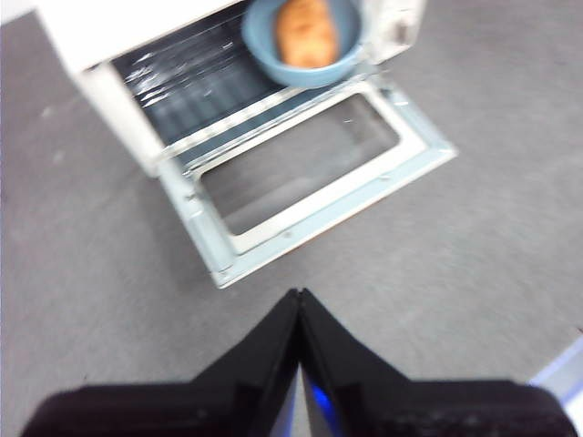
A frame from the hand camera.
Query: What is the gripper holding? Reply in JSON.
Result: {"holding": null}
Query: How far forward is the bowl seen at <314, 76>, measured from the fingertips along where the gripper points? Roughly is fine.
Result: 14 inches
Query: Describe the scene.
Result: A white toaster oven-like appliance with its windowed door open sits on a speckled gray surface. A blue bowl holding an orange-brown item is at its opening. Dark gripper fingers are visible at the bottom of the view.
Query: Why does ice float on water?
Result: Ice floats because it is less dense than liquid water.
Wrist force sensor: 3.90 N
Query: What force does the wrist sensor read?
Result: The wrist sensor reads 3.90 N.
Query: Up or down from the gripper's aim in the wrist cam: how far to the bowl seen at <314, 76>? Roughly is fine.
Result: up 2 inches
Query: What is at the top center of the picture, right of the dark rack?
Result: A blue bowl with an orange-brown item in it
